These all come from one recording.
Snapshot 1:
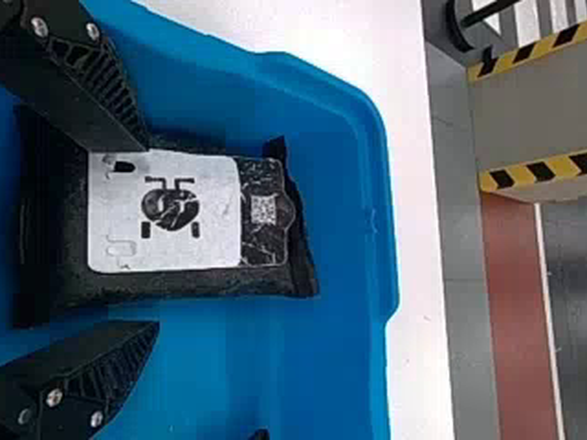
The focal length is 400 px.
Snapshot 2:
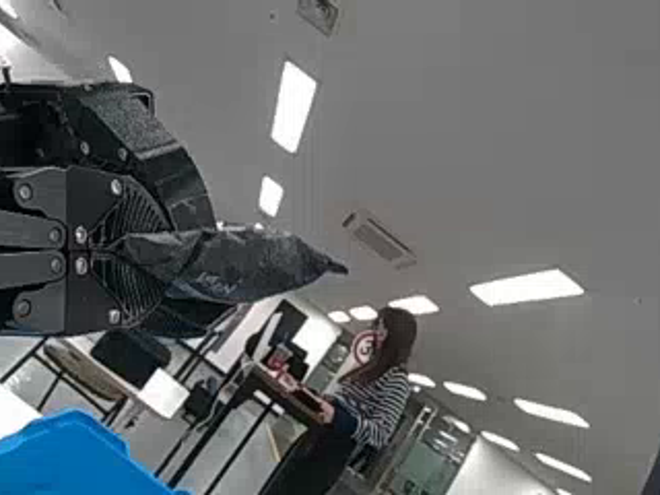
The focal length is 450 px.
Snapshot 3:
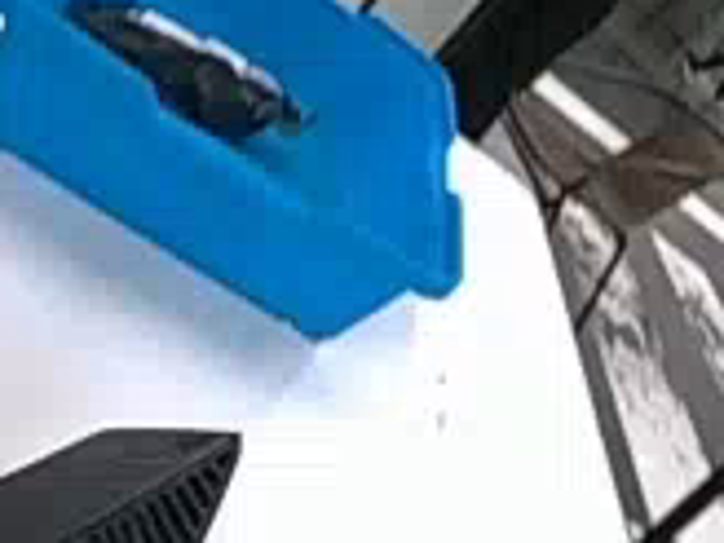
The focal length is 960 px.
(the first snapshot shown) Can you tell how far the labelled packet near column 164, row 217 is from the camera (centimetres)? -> 17.8
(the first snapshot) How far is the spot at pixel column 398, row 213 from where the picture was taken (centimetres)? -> 35.3
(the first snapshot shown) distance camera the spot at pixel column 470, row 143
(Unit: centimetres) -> 216.5
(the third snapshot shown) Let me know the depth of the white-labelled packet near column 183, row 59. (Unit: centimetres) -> 51.3
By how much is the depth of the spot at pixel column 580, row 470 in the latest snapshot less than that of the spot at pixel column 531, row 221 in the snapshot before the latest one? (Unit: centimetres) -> 243.0
